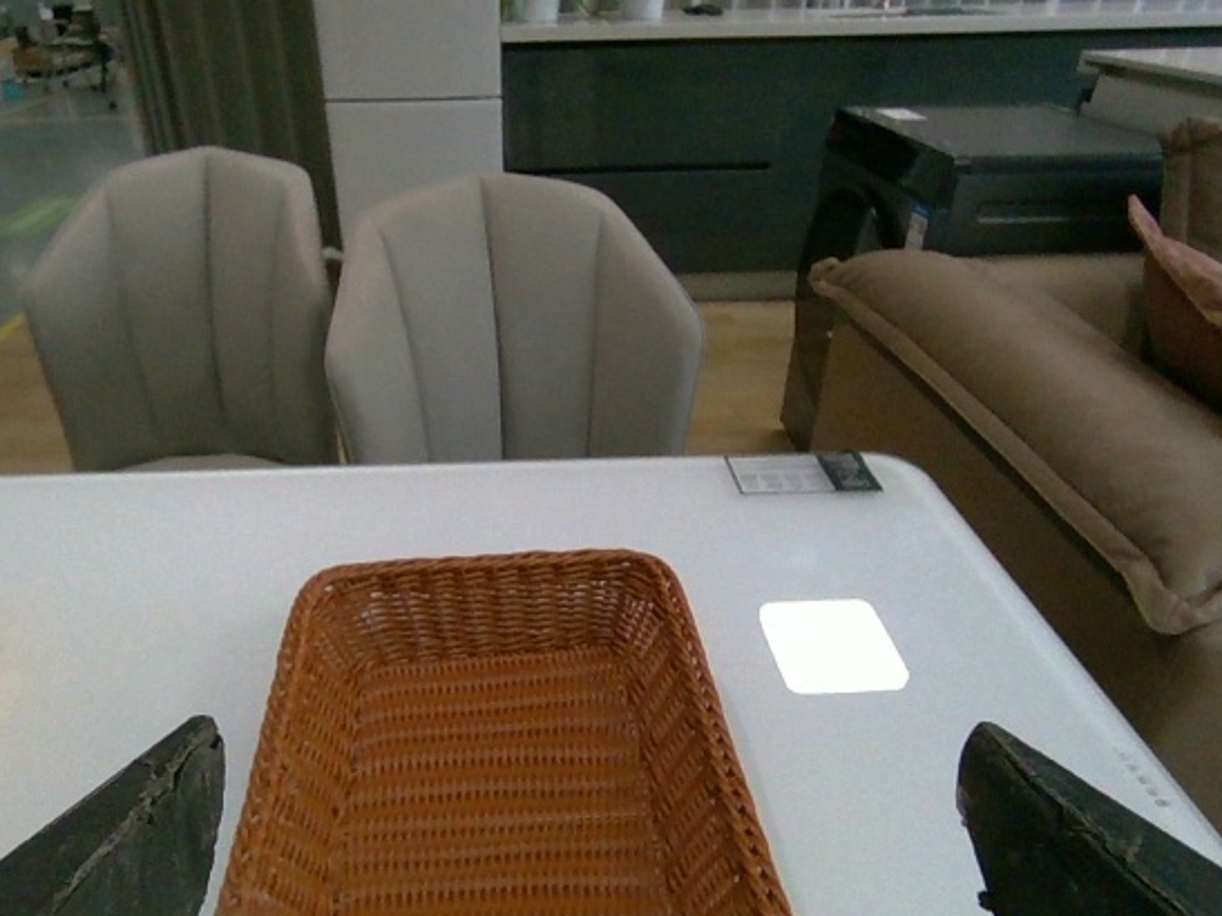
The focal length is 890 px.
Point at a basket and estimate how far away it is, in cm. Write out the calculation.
Location: (501, 859)
Edge pixels: (244, 812), (753, 812)
Span in pixels = 753 - 244 = 509 px
True span: about 24.1 cm
Depth = focal length * true span / span in pixels = 890 * 24.1 / 509 = 42.1 cm
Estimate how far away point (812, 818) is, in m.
0.499
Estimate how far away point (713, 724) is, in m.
0.463
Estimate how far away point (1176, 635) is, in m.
0.887
